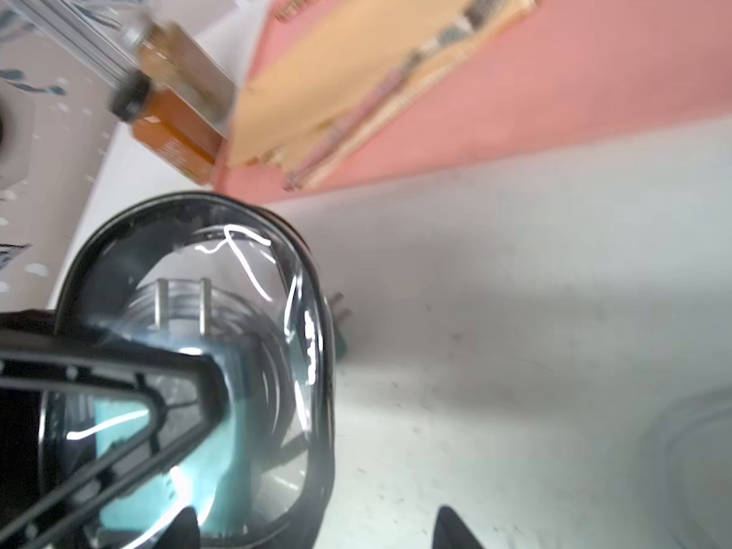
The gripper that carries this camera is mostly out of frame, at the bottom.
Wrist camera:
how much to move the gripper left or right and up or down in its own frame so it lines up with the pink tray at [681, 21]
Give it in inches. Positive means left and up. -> -6.9, 4.3
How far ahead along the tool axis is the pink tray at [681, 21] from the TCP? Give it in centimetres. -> 17.2
